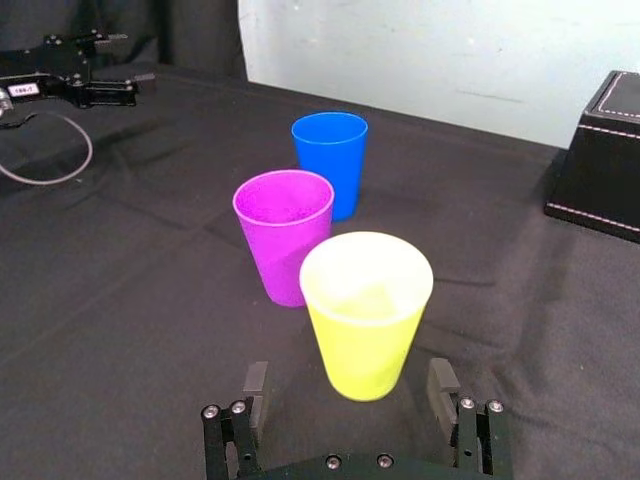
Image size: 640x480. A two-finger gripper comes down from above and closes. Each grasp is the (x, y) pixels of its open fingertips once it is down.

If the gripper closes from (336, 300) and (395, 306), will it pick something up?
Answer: No

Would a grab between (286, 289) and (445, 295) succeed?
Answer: Yes

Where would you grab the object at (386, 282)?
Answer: [[284, 307], [447, 316]]

